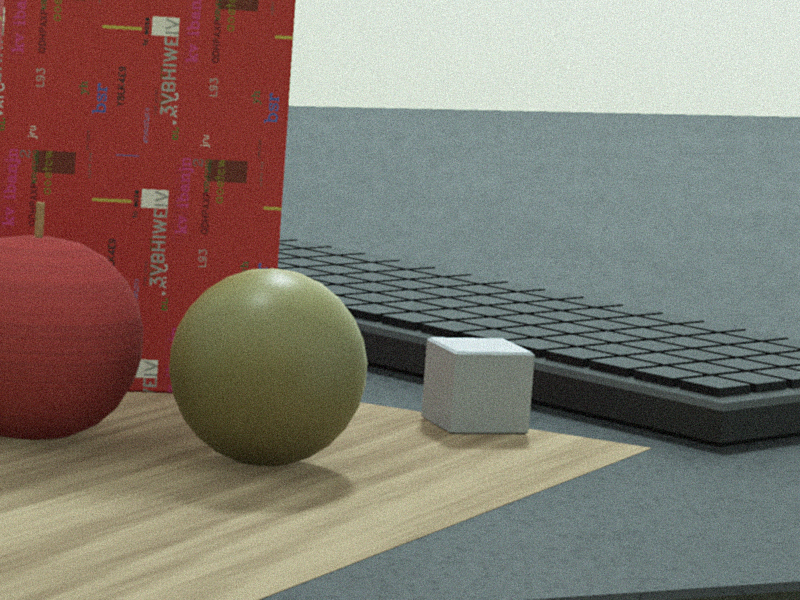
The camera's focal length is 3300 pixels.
Query: Guess how far the ball at <268, 367> is from the lens. Measure in m. Leave out the unit.
Result: 0.92
Query: Distance of the block at <477, 386> from the lens (m)? Leave out the unit.
Result: 1.02
Query: The surface at <202, 189> nearer to the lens than the surface at <306, 258>? Return a boolean.
Result: True
Query: I want to know how far the surface at <796, 163> is from the camera. Measure in m. Leave out the unit.
Result: 1.98
Query: What's the spatial distance between the block at <477, 386> and the ball at <268, 367> (m)? Leave out the unit.
Result: 0.12
Query: How much distance separates the camera from the surface at <709, 391> (m)? Leave out the unit.
Result: 1.04
